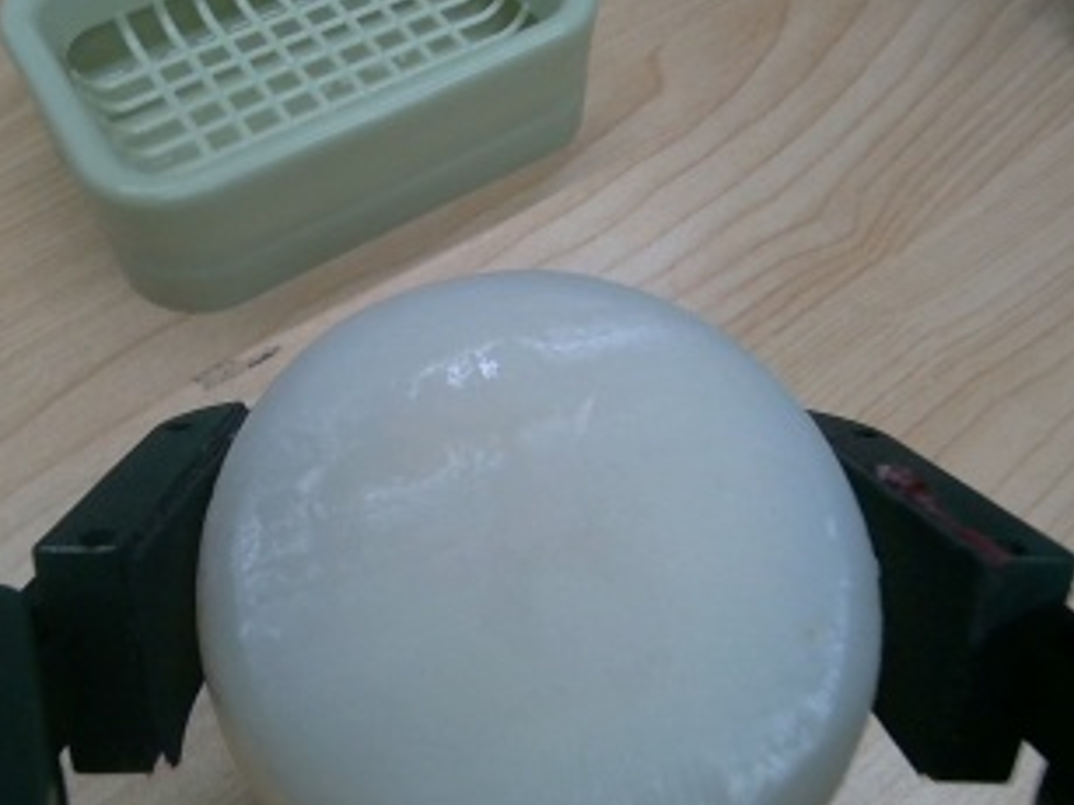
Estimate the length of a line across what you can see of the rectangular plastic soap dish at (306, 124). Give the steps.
Actual size: about 10.8 cm
Opposite edges: (64, 150), (547, 150)
Size in pixels = 547 - 64 = 483 px
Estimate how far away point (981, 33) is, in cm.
21.4
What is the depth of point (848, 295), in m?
0.17
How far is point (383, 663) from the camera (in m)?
0.06
